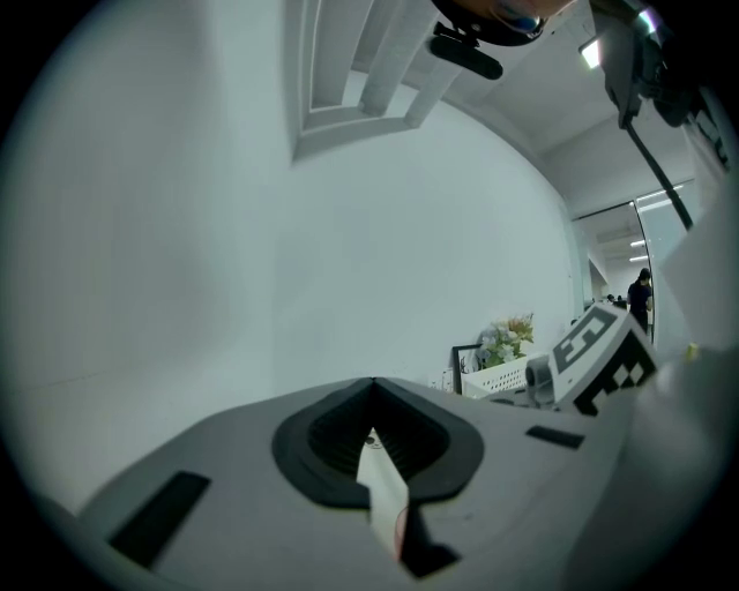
### Say the depth of the surface at (365, 345). Round it.
54 cm

### If you stretched a string from the surface at (449, 352) straight to the surface at (484, 197), how long would it be? Round it.
82 cm

### From this vantage point, how far off is the surface at (237, 379)? Round it.
26 cm

### In terms of distance to the camera, which is greater: the surface at (449, 352) or the surface at (484, 197)?
the surface at (484, 197)

